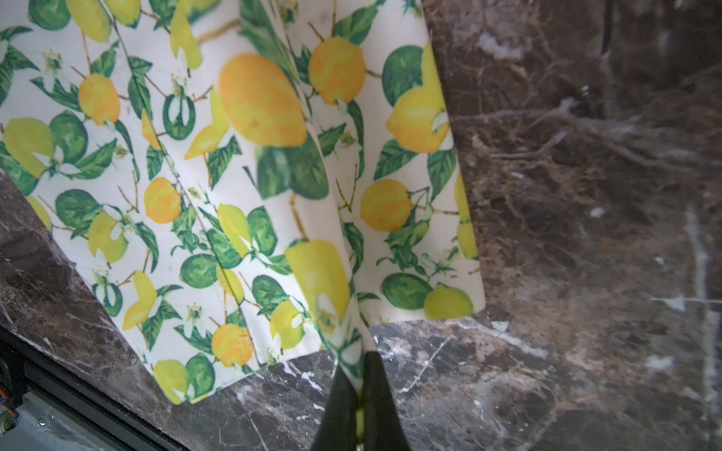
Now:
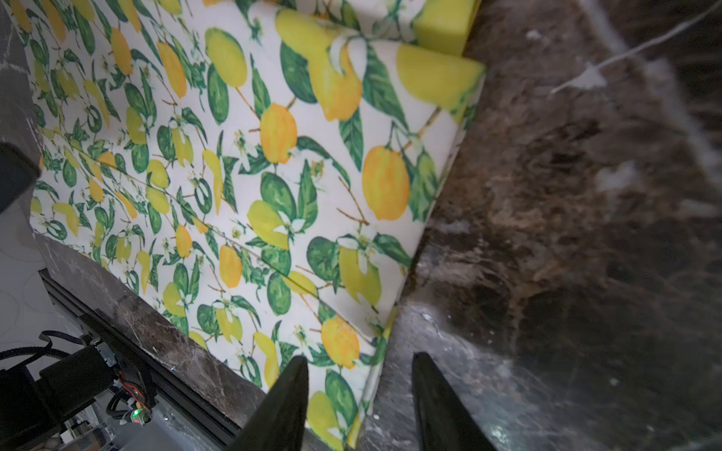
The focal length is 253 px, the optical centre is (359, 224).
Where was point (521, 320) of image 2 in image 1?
[552, 422]
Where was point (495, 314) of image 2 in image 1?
[536, 414]
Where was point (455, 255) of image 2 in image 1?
[525, 369]
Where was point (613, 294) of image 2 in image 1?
[621, 422]
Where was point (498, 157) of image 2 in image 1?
[594, 321]
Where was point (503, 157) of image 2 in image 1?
[597, 323]
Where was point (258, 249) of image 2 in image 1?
moved
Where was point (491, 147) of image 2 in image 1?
[593, 312]
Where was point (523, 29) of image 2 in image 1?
[656, 253]
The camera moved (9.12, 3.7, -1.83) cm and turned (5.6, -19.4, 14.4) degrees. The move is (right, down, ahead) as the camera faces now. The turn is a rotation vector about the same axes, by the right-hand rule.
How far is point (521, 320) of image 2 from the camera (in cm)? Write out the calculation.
Same point in image 1: (552, 422)
Lens distortion: small, but non-square pixels can throw off triangulation
Estimated depth: about 9.3 cm
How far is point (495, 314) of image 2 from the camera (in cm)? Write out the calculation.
Same point in image 1: (536, 414)
Lens distortion: small, but non-square pixels can throw off triangulation
Estimated depth: about 9.7 cm
